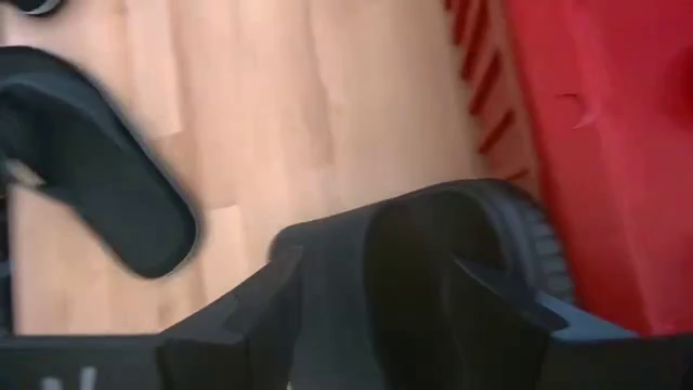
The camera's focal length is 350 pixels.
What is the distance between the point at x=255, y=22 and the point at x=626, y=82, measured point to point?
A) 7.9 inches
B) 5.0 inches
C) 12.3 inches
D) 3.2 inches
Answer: C
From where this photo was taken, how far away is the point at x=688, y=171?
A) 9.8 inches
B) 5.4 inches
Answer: A
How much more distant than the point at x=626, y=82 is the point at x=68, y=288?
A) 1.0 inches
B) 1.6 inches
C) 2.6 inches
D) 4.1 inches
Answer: C
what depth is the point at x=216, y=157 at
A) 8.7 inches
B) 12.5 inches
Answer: B
